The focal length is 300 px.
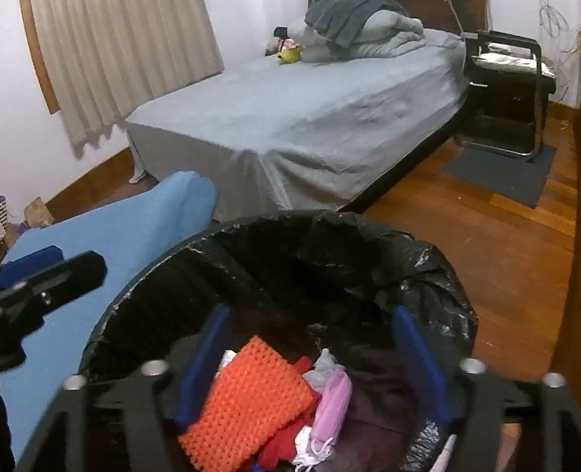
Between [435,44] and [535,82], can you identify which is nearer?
[535,82]

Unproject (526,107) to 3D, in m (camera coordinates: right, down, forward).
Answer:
(1.465, -0.813, 1.320)

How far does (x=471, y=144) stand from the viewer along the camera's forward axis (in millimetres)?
1337

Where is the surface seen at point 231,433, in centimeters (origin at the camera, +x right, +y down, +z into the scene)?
(-6.0, 18.9, 23.9)

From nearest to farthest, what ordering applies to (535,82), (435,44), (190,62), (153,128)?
(535,82)
(153,128)
(435,44)
(190,62)

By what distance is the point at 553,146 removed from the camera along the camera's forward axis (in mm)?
1194

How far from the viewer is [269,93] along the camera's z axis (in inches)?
42.97

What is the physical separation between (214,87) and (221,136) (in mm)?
979

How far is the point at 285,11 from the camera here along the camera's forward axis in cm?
267.6

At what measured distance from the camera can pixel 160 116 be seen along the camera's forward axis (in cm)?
135.3

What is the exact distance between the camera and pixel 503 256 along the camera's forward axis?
80.7cm

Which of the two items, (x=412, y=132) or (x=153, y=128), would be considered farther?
(x=153, y=128)

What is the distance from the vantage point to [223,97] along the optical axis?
1.259m

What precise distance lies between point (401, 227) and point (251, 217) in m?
0.817

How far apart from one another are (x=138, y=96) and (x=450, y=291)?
9.020 feet

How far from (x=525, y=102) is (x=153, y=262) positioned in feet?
6.837

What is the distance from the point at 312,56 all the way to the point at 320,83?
2.543ft

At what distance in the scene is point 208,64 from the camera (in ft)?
8.067

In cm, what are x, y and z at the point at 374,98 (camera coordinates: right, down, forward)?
(28.9, -48.2, 94.7)

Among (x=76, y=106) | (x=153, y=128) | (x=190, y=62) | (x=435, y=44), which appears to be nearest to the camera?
(x=153, y=128)

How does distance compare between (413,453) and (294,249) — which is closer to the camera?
(413,453)

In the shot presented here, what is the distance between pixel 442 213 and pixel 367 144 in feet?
1.292

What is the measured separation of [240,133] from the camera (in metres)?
0.816
